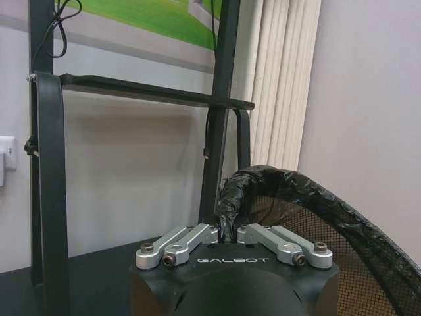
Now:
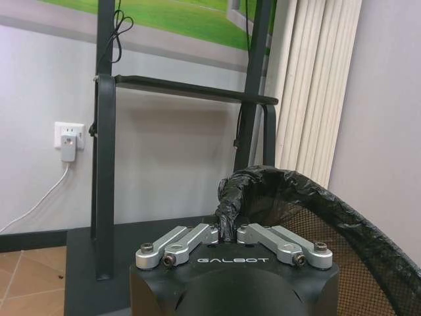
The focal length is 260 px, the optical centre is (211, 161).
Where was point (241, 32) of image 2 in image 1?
[205, 29]
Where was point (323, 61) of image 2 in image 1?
[289, 64]
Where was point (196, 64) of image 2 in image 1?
[156, 64]
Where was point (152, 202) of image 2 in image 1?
[110, 226]
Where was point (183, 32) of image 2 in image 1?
[141, 25]
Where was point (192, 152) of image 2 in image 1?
[155, 164]
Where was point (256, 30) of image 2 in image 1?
[224, 29]
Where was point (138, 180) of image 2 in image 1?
[91, 202]
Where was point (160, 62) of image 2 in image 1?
[114, 60]
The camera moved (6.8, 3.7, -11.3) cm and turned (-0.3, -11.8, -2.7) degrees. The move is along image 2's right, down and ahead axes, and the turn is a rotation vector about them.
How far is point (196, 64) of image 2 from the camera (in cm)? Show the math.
Match in image 1: (156, 64)
Lens distortion: small
Corrected for the turn = (156, 64) rotated by (0.3, 11.8, 2.7) degrees = (215, 63)
Disparity in x = 215 - 196 = 19 px
Pixels from centre = 215 - 211 = 4 px
Depth = (focal length * move right - pixels from centre * move ahead) / disparity = (260 * 6.8 - 4 * (-11.3)) / 19 = (1768 - (-45.2)) / 19 = 1813.2 / 19 = 95.4 cm
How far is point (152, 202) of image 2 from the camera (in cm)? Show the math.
Match in image 1: (110, 226)
Lens distortion: small
Corrected for the turn = (110, 226) rotated by (0.3, 11.8, 2.7) degrees = (165, 218)
Disparity in y = 218 - 202 = 16 px
Pixels from centre = 218 - 161 = 57 px
Depth = (focal length * move down - pixels from centre * move ahead) / disparity = (260 * 3.7 - 57 * (-11.3)) / 16 = (962 - (-644.1)) / 16 = 1606.1 / 16 = 100.4 cm
